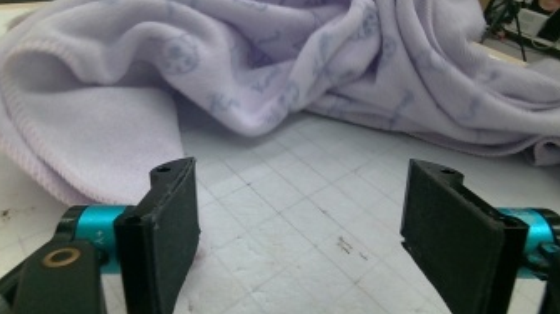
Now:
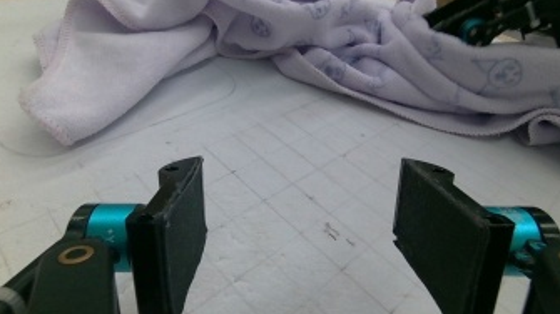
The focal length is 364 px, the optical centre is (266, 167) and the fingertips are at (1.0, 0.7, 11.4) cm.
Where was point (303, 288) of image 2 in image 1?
[318, 299]
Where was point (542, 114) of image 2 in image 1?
[547, 137]
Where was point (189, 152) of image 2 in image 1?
[205, 164]
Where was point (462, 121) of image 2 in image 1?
[470, 141]
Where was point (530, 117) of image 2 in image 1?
[536, 140]
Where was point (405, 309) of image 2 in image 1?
out of view
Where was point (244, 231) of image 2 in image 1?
[261, 242]
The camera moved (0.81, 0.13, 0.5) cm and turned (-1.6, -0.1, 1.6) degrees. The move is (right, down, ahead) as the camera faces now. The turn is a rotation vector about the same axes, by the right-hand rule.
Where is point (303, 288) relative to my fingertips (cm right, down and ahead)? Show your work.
Same point in image 1: (318, 299)
Lens distortion: small
Without the rotation = (318, 299) rotated by (1.6, 0.1, -1.6) degrees = (322, 286)
Parallax in x = 322 - 303 = 19 px
Pixels from centre = 322 - 266 = 56 px
Depth = (focal length * move right - pixels from centre * move ahead) / parallax = (364 * 0.81 - 56 * 0.5) / 19 = (294.84 - 28) / 19 = 266.84 / 19 = 14.0 cm
Right of the camera = (x - centre x) * depth / focal length = (303 - 266) * 14.0 / 364 = 1.4 cm
Down from the camera = (y - centre y) * depth / focal length = (288 - 167) * 14.0 / 364 = 4.7 cm
From the fingertips = (right, down, depth) - fingertips = (1.4, 4.7, 14.0) - (1.0, 0.7, 11.4) = (0.4, 4.0, 2.6) cm
Between the fingers? no
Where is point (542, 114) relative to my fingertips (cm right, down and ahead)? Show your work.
Same point in image 1: (547, 137)
Lens distortion: small
Without the rotation = (547, 137) rotated by (1.6, 0.1, -1.6) degrees = (548, 119)
Parallax in x = 548 - 542 = 6 px, too small to triangulate
Depth by eye: about 22.6 cm
Right of the camera: about 17.4 cm
Down from the camera: about -3.3 cm
From the fingertips = (right, down, depth) - fingertips = (17.4, -3.3, 22.6) - (1.0, 0.7, 11.4) = (16.4, -4.0, 11.2) cm
Between the fingers? no
